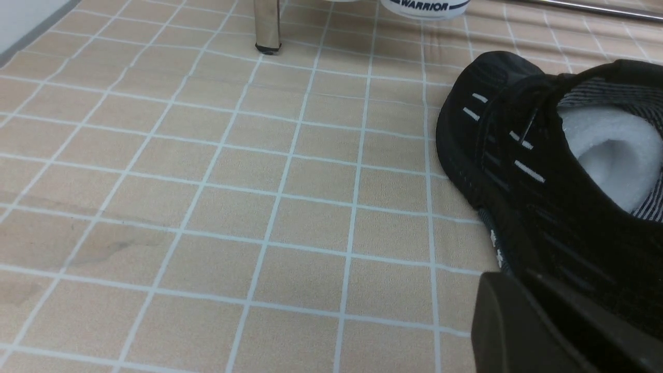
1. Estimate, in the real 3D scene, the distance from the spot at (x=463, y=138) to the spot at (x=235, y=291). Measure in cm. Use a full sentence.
The estimated distance from the spot at (x=235, y=291) to the spot at (x=463, y=138) is 17.3 centimetres.
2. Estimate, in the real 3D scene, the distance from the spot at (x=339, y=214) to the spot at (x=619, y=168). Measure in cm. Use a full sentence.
The estimated distance from the spot at (x=619, y=168) to the spot at (x=339, y=214) is 15.6 centimetres.
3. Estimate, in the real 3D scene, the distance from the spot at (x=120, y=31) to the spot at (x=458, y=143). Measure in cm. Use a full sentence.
The estimated distance from the spot at (x=458, y=143) to the spot at (x=120, y=31) is 31.3 centimetres.
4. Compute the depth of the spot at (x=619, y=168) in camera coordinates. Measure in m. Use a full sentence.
The spot at (x=619, y=168) sits 0.253 metres from the camera.
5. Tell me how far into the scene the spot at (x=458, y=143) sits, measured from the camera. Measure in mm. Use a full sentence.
The depth of the spot at (x=458, y=143) is 310 millimetres.
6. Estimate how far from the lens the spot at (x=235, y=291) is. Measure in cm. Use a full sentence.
The camera is separated from the spot at (x=235, y=291) by 24.1 centimetres.
